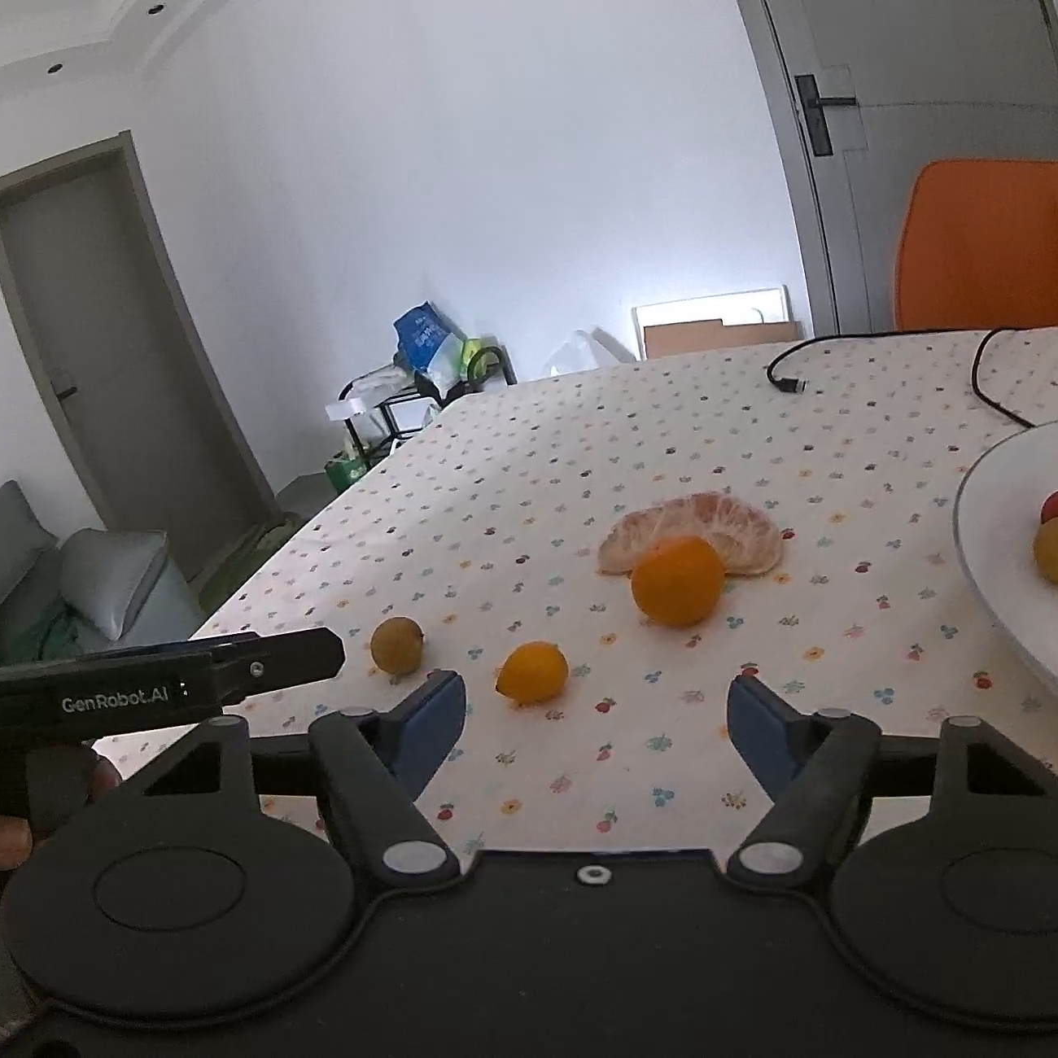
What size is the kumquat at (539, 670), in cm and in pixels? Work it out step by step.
True size ≈ 2.9 cm
Edge pixels: (510, 702), (559, 648)
Size in the image = sqrt((559 - 510)^2 + (702 - 648)^2) = 73 px
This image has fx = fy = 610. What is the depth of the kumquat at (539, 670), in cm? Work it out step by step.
Depth = focal length * true size / size in the image = 610 * 2.9 / 73 = 24.2 cm
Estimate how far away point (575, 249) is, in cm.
166.3
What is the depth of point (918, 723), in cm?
17.5
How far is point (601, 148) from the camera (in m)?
1.453
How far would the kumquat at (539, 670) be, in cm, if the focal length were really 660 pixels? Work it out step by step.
Depth = focal length * true size / size in the image = 660 * 2.9 / 73 = 26.2 cm
